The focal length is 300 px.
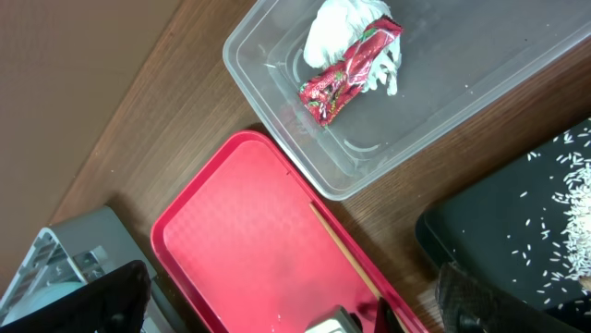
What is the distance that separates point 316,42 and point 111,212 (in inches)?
18.76

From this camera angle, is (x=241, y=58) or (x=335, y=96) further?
(x=335, y=96)

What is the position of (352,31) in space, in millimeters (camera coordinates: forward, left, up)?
(282, -56, 126)

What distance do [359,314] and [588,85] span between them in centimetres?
34.0

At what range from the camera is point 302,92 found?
0.35m

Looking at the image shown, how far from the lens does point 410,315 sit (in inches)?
14.11

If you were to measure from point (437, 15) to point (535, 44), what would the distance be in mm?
90

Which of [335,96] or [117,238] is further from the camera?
[117,238]

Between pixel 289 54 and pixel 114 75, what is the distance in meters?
0.28

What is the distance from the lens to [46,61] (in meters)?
0.36

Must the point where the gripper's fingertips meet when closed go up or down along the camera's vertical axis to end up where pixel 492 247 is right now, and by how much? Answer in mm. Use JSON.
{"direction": "down", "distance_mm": 51}

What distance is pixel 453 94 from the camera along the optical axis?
30.3 cm

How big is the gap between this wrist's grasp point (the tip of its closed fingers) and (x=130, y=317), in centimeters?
4.8

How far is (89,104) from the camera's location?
464mm

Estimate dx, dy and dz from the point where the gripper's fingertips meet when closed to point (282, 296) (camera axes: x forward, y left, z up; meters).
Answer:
(0.335, 0.015, -0.153)

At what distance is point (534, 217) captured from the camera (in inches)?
11.54

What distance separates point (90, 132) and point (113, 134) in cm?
4.0

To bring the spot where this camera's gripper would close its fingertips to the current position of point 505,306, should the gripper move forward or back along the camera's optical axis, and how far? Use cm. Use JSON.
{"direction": "back", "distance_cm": 2.9}

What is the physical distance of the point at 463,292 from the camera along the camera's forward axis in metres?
0.08

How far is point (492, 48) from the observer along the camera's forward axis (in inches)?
11.16

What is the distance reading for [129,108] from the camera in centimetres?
49.0

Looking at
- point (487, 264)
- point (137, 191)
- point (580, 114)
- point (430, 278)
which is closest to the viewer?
point (580, 114)

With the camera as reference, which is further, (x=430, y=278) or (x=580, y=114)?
(x=430, y=278)

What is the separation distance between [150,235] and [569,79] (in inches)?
22.44

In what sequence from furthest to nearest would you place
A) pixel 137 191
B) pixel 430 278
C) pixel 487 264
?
pixel 137 191, pixel 430 278, pixel 487 264

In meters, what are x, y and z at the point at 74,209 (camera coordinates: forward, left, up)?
(0.600, 0.441, -0.089)

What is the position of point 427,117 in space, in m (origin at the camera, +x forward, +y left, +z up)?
(0.317, -0.143, 0.051)
